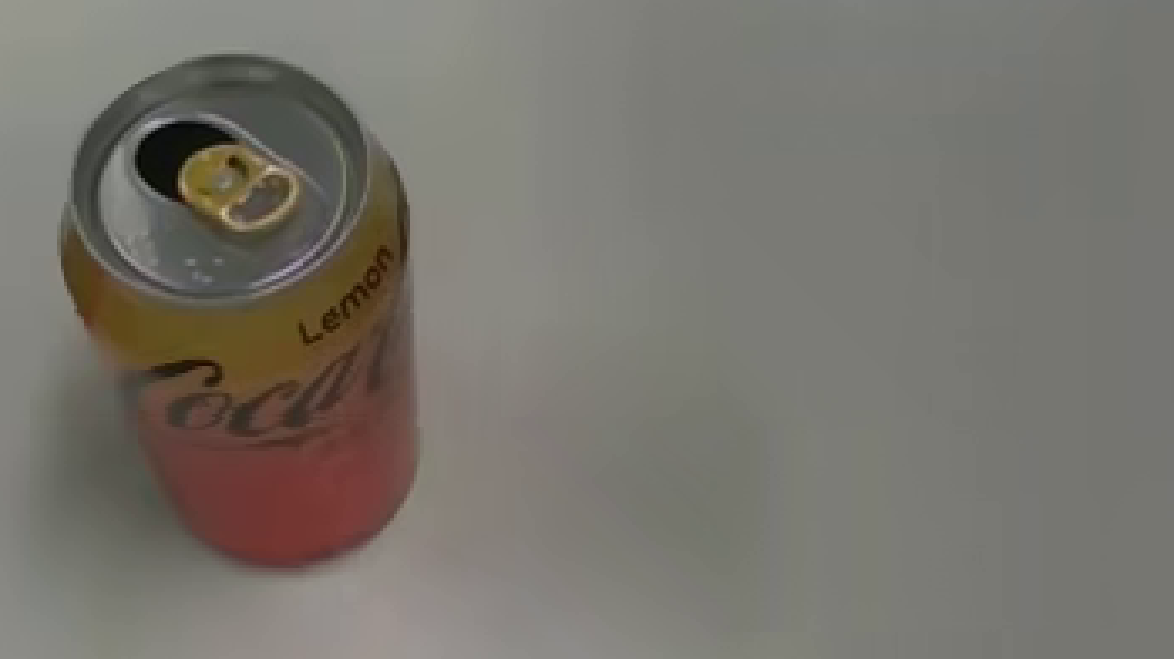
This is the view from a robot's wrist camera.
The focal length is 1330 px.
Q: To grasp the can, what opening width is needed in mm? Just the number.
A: 61
